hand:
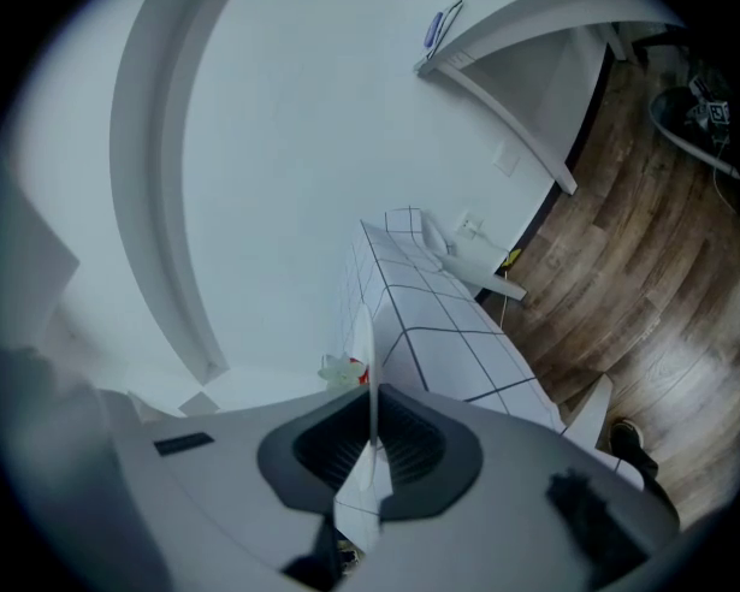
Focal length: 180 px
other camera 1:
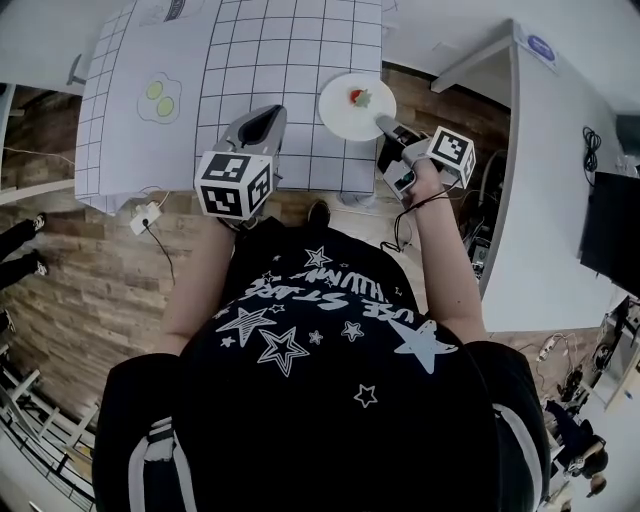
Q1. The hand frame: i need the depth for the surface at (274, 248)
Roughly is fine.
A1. Maybe 54 centimeters.

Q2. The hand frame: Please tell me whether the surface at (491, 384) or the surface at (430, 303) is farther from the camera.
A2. That would be the surface at (430, 303).

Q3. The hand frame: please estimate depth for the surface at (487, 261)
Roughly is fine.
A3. Around 69 centimeters.

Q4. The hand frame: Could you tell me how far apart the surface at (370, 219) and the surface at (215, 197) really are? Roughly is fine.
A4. Just about 47 centimeters.

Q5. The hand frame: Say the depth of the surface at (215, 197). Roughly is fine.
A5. Roughly 40 centimeters.

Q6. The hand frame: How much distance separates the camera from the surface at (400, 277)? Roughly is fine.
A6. Its depth is about 23 centimeters.

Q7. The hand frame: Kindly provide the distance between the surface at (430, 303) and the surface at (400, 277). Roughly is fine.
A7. About 5 centimeters apart.

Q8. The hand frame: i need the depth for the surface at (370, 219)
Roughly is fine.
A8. Approximately 52 centimeters.

